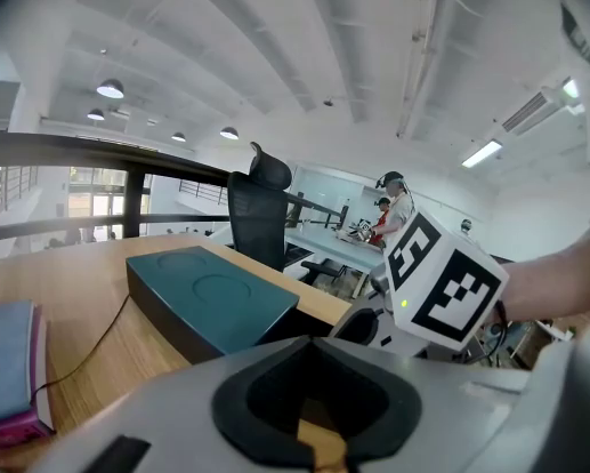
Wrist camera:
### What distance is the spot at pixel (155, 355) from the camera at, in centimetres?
Close to 15.5 centimetres.

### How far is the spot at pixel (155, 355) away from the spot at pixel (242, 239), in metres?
Around 0.526 metres, point to point.

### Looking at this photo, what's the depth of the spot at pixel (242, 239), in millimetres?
Maybe 663 millimetres.

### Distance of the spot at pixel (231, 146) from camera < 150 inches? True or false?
False

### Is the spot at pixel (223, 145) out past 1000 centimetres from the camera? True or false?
False

